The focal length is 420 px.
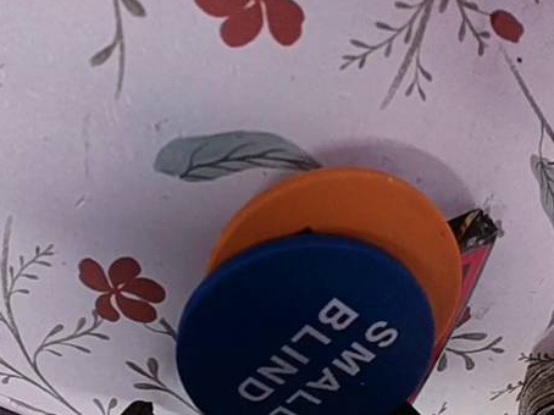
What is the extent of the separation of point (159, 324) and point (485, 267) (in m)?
0.08

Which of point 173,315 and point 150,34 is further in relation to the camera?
point 173,315

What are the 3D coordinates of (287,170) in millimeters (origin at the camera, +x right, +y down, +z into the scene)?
(2, -7, 74)

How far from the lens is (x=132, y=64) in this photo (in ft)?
0.21

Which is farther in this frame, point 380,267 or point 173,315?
point 173,315

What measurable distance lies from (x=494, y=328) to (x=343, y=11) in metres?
0.09

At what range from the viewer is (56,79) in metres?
0.06

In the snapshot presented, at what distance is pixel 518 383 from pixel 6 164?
15.7 cm

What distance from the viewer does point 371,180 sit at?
0.07 meters

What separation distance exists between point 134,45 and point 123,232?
0.114 feet

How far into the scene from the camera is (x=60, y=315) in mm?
83

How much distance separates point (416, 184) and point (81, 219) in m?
0.07

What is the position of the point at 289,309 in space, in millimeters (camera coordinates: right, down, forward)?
(2, 16, 66)

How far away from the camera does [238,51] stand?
0.210 feet

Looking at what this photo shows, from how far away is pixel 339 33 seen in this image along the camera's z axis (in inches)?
2.53

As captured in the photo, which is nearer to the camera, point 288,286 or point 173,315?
point 288,286

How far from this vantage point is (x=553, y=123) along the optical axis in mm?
76

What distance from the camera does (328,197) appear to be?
65 mm

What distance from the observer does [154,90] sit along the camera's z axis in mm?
65

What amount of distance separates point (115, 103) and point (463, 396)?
125mm

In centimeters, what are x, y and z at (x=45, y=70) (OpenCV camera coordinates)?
(-3.9, -2.4, 6.1)
